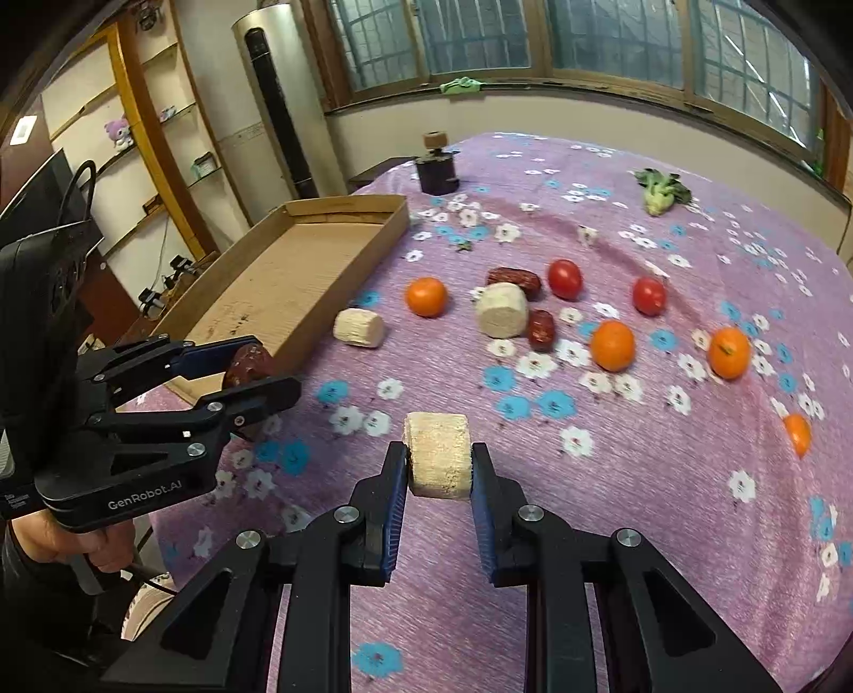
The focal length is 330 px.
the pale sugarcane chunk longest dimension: 30 millimetres.
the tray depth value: 325 millimetres.
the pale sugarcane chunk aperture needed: 20 millimetres.
